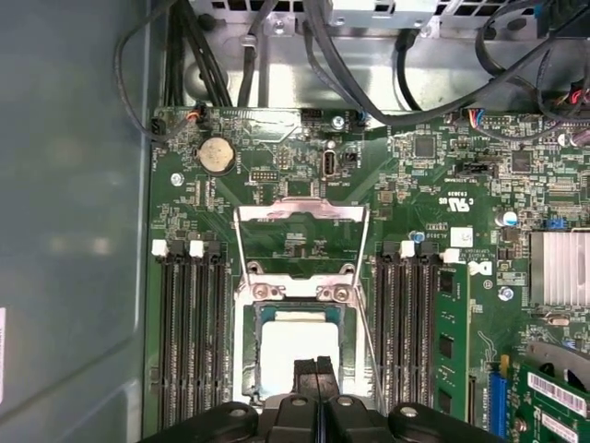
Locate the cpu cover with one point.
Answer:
[300,212]

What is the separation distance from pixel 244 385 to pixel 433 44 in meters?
0.241

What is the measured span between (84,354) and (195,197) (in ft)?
0.326

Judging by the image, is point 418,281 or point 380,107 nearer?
point 418,281

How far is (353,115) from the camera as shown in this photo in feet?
0.713

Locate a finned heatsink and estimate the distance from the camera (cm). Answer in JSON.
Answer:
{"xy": [560, 267], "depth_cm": 20.3}

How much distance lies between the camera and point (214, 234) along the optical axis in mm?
215

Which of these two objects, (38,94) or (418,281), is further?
(418,281)

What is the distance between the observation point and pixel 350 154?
21.1cm

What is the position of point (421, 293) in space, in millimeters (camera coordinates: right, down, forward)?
(74, 39, 209)

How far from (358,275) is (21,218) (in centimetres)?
15.9

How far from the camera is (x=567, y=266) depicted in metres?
0.203

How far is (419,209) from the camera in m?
0.215

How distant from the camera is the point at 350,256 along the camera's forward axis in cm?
21.4

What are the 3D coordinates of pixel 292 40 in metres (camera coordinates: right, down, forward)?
(0.000, -0.119, 0.233)

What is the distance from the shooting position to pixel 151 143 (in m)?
0.217

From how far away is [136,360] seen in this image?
20.7cm

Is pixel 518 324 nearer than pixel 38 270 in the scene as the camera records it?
No

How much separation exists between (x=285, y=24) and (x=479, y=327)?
0.721 ft
